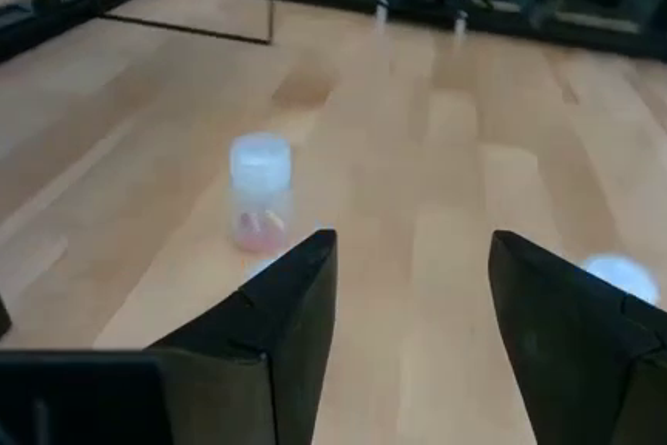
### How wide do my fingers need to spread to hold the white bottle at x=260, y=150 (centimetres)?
Maybe 3.1 centimetres.

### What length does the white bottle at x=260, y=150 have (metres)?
0.069 metres end to end.

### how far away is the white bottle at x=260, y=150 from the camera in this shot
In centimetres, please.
26.5 centimetres.

